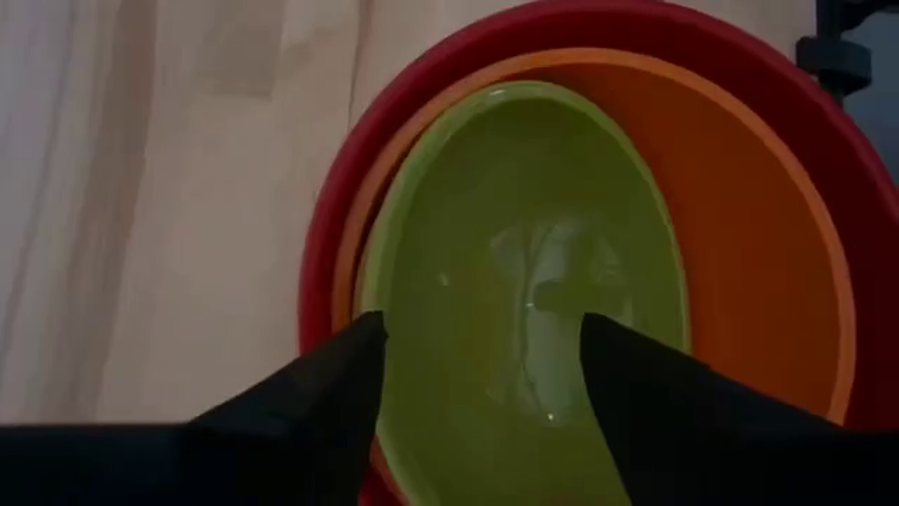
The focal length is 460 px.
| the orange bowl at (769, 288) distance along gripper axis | 96 mm |
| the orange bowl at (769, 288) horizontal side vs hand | Right |
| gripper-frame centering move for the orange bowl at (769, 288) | Right 136 mm, then down 30 mm |
